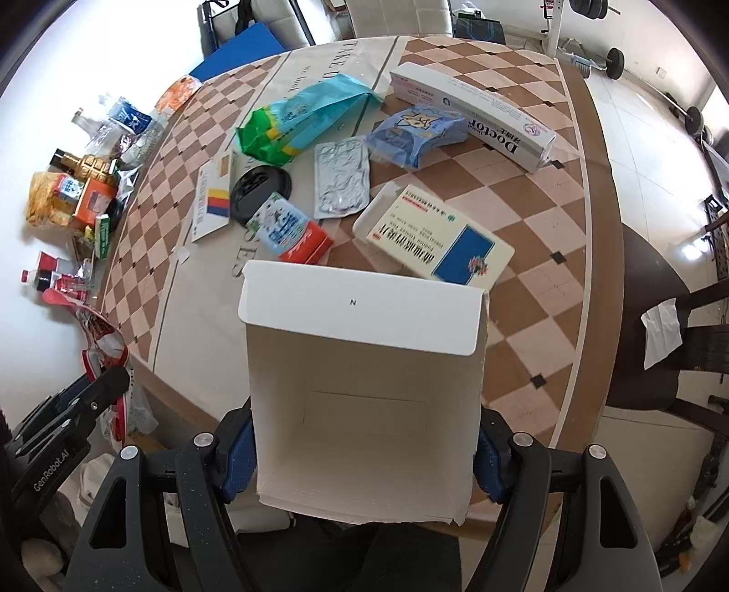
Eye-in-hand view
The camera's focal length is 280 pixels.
<question>What's the z-distance of the spot at pixel 466,77 from the camera?</question>
<answer>about 305 millimeters</answer>
<question>Give me the depth of the spot at pixel 388,143.</question>
<answer>about 277 millimeters</answer>
<question>camera to the spot at pixel 271,426 distance pls</question>
<answer>about 100 millimeters</answer>
<question>How far is the spot at pixel 180,148 from where the picture was taken?</question>
<answer>about 455 millimeters</answer>
<question>Is the spot at pixel 501,210 less than 500 millimeters out from the lens? Write 1 for yes and 0 for no.</question>
<answer>1</answer>
<question>The spot at pixel 366,392 is how far from the camera?</question>
<answer>about 157 millimeters</answer>
<question>Where along the depth axis is the spot at pixel 146,435, counting from the camera?</question>
<answer>about 599 millimeters</answer>
